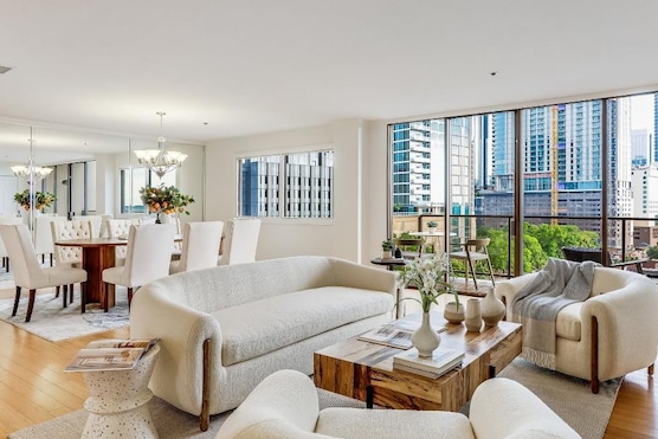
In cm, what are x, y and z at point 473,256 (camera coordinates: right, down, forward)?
(190, 48, 604)

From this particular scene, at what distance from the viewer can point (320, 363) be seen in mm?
2350

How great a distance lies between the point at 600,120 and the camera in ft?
17.0

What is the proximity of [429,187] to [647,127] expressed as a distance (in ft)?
9.16

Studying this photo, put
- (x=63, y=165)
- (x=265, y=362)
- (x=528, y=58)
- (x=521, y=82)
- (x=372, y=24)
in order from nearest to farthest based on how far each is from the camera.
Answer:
(x=265, y=362) < (x=372, y=24) < (x=528, y=58) < (x=521, y=82) < (x=63, y=165)

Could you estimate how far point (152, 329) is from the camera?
2.57m

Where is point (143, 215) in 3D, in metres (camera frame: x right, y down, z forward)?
(-3.19, -0.07, 8.13)

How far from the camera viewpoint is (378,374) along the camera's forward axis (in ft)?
7.13

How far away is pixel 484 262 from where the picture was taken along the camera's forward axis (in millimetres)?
6754

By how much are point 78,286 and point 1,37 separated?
156 inches

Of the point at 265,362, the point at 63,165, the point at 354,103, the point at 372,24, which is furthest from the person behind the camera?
the point at 63,165

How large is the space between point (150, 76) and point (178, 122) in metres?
2.53

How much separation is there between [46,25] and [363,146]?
4383 millimetres

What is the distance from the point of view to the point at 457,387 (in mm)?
2107

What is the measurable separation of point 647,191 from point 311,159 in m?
4.76

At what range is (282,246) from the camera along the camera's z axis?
8.05m

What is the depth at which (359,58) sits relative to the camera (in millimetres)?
4032

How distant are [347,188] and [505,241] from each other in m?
2.37

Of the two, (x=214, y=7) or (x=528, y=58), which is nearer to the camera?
(x=214, y=7)

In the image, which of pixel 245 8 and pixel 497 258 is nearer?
pixel 245 8

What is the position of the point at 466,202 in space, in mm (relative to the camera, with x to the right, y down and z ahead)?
(1970, -238, 6554)

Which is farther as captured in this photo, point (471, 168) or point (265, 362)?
point (471, 168)

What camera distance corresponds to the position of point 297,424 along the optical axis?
1.32 m
